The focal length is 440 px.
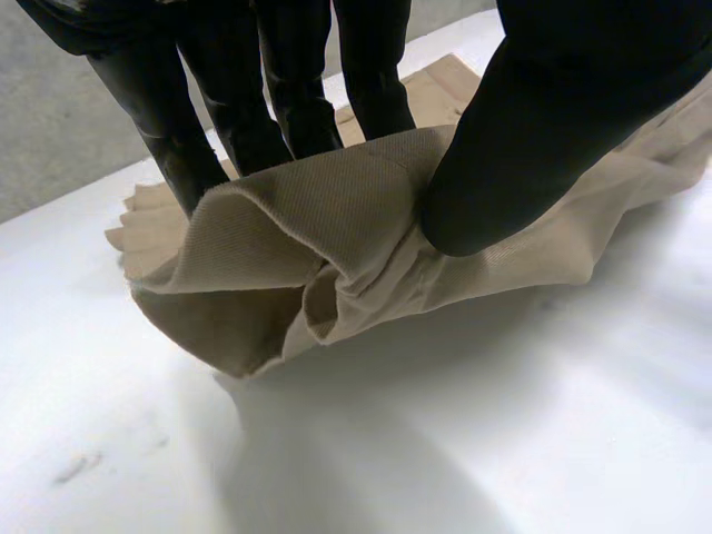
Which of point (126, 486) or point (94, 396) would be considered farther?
point (94, 396)

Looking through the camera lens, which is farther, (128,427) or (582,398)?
(128,427)

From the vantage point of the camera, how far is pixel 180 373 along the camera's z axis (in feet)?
0.917

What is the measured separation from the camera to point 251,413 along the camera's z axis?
0.239 metres

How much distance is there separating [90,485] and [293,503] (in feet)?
0.386

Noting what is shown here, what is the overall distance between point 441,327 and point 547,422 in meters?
0.078

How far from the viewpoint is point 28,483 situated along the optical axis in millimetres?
240

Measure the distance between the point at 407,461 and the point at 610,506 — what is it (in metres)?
0.080

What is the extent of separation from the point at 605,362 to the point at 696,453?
0.050 meters

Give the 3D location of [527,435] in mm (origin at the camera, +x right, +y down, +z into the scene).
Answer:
(75, 72, 190)

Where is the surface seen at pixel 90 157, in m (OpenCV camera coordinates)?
(-0.414, -0.176, 0.674)

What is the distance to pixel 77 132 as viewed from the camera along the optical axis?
65.2 cm

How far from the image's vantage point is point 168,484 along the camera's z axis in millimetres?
218

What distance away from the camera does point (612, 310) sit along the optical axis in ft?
0.755

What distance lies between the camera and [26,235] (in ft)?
1.861

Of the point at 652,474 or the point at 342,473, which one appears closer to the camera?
the point at 652,474

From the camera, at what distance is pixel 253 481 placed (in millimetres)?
208

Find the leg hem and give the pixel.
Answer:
(221, 235)
